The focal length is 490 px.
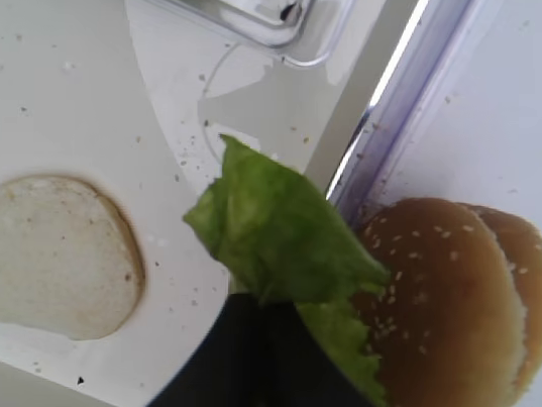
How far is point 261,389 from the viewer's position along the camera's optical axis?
11.1cm

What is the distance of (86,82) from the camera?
0.220 m

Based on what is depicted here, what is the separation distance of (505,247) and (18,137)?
0.695ft

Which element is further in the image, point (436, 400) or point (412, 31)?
point (412, 31)

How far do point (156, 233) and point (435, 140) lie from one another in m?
0.139

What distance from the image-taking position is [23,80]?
221 mm

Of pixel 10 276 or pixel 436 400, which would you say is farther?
pixel 10 276

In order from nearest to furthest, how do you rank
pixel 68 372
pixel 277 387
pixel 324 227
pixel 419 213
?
1. pixel 277 387
2. pixel 324 227
3. pixel 419 213
4. pixel 68 372

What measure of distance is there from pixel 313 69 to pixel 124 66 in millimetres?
83

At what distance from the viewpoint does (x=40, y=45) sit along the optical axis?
8.50 inches

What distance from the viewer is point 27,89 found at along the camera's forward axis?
0.731ft

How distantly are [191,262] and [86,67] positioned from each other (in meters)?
0.104

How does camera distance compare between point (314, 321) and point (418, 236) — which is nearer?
point (314, 321)

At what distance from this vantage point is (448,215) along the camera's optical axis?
164mm

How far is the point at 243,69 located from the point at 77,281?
0.430 ft

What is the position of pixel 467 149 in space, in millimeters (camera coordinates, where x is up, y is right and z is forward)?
(24, 88, 223)

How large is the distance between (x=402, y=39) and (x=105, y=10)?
12.4 cm

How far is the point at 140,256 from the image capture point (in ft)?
0.822

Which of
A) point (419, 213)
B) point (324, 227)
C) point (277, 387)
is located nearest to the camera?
point (277, 387)

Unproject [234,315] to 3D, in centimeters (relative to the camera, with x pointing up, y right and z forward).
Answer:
(-2.4, -0.8, 10.4)

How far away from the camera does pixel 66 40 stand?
0.215 metres

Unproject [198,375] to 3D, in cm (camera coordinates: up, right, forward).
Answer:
(-2.8, -1.2, 8.2)

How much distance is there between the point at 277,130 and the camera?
22.3 centimetres
